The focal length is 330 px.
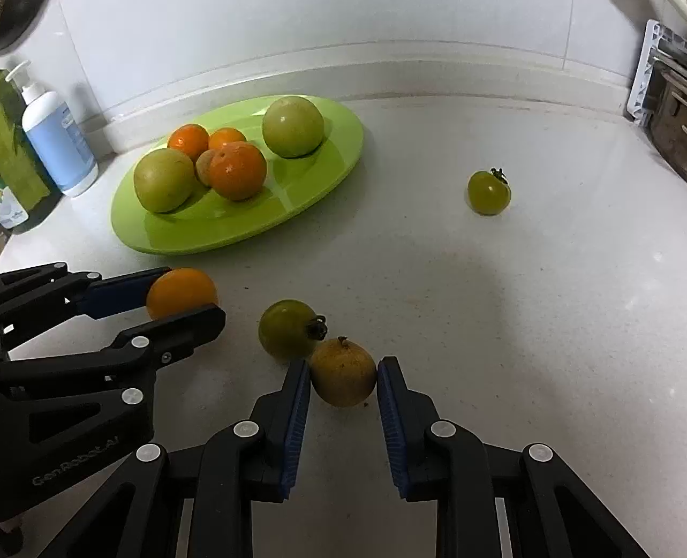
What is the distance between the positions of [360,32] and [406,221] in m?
0.229

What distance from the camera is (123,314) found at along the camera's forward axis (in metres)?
0.179

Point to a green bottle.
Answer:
(1, 140)

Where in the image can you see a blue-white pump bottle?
[58,145]

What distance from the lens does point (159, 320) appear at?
117 millimetres

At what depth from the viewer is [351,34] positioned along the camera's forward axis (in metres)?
0.272

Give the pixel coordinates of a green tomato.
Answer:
[288, 330]

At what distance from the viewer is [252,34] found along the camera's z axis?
0.862ft

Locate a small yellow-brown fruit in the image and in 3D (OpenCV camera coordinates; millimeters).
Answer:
(342,373), at (0, 34, 115)

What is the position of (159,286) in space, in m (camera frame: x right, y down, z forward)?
(-0.089, 0.004, 0.142)

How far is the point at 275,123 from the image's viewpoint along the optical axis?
0.223 m

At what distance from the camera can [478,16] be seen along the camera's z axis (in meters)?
0.247

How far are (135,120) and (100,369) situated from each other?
0.356 meters

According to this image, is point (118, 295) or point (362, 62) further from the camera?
point (362, 62)

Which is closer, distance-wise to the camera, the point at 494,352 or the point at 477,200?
the point at 494,352

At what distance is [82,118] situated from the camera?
0.293 m

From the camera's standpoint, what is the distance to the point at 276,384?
0.146 metres

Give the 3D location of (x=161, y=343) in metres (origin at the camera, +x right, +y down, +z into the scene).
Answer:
(-0.070, 0.025, 0.112)

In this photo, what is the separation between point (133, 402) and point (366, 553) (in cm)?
10.3

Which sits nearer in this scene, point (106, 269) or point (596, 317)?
point (596, 317)

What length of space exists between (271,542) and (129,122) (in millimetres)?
428
